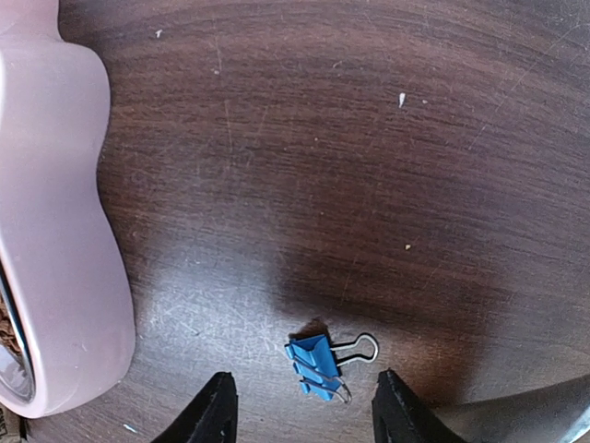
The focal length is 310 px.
Work out how far pixel column 539, row 260 is from the camera's viewpoint. Use inches. Round it. Answer in JSON.
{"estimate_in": 4}
What distance is pixel column 363, row 194 from the camera at? Use inches. Round it. Answer in JSON.
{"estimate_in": 4}
For this image, determine the depth of pixel column 156, row 377. Use inches. Round it. Answer in JSON.
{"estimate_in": 5}
What depth would a depth sensor at the camera report for pixel column 253, row 414? Use inches. Round it. Answer in JSON.
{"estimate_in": 5}
I need to know: is pixel column 128, row 226 nearer the camera than pixel column 76, row 332 is? Answer in JSON.
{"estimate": false}
i need the depth for pixel column 338, row 366
Use inches. Round it. Answer in JSON.
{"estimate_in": 5}
Find the distance between pixel column 253, row 414 and pixel column 76, row 332. Use inches. Round it. Answer in JSON.
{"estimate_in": 4}
